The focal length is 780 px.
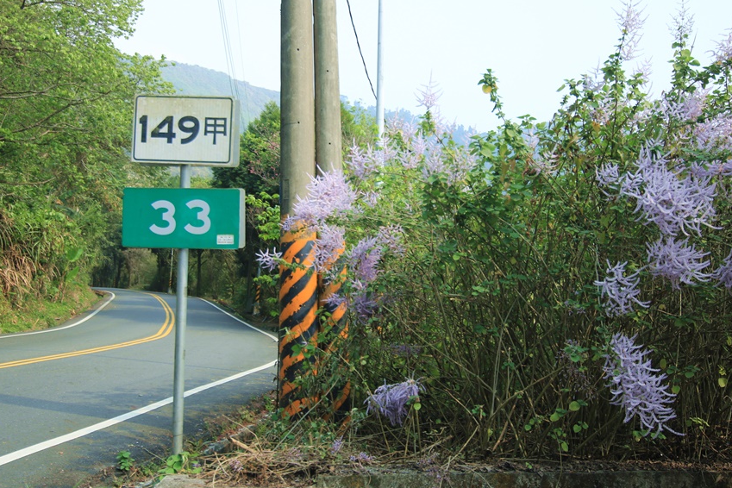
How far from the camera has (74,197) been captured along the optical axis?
95.8 ft

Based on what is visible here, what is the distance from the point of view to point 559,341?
4395mm

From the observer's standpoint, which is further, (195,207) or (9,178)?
(9,178)

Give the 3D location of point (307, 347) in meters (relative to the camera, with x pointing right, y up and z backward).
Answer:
(-0.40, -0.70, -5.25)

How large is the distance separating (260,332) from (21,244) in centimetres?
841

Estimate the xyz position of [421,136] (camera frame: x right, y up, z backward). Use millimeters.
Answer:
(360, 700, -5066)

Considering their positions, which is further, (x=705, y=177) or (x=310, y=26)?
(x=310, y=26)

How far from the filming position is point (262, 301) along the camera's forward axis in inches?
1336

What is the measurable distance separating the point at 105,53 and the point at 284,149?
598 inches

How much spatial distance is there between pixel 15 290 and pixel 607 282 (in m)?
23.7

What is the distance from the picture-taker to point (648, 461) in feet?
14.7

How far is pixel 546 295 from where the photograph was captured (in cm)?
440

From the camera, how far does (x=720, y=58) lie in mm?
4712

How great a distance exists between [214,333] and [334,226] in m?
19.5

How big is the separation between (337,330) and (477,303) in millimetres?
1446

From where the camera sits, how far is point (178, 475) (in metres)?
4.50

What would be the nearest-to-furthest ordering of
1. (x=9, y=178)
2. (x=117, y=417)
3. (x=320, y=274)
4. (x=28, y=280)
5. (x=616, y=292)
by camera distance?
1. (x=616, y=292)
2. (x=320, y=274)
3. (x=117, y=417)
4. (x=9, y=178)
5. (x=28, y=280)

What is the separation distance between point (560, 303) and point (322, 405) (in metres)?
2.00

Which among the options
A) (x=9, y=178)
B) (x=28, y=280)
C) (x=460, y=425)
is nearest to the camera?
(x=460, y=425)

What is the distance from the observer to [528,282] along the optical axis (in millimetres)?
4387

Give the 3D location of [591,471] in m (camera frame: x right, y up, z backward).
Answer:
(1.24, -1.24, -4.25)

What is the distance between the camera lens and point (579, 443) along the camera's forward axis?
14.6 feet

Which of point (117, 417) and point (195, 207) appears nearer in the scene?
point (195, 207)
